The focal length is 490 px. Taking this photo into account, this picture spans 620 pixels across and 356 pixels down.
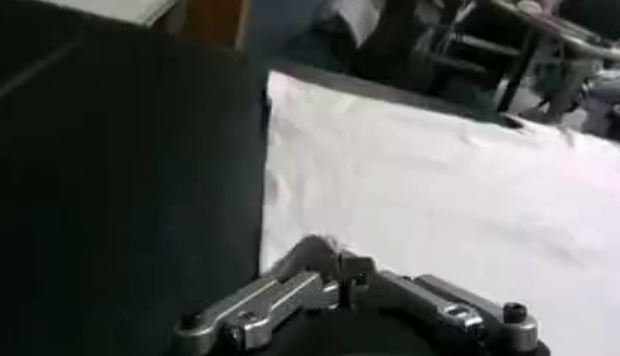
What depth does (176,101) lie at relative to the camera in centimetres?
50.3

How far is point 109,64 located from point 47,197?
0.812 ft

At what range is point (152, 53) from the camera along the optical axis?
59.1 cm

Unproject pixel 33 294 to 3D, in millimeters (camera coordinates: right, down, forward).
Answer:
(-151, 63, 271)

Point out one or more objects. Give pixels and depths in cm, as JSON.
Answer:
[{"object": "white fabric", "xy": [511, 216], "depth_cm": 46.5}]

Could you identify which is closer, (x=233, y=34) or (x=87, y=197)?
(x=87, y=197)

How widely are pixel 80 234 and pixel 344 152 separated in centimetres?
26.3

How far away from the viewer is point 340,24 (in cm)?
387.2

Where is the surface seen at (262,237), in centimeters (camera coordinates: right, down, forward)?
(-3.5, 4.2, 35.7)

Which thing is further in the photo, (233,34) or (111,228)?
(233,34)

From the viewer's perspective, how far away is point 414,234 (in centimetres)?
40.2

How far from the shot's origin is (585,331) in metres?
0.347

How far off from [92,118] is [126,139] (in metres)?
0.043

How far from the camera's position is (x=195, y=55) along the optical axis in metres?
0.622

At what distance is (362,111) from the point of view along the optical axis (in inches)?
23.54

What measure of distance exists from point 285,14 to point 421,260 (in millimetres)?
4253

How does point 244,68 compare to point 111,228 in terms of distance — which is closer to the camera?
point 111,228

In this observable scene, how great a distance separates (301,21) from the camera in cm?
427.9
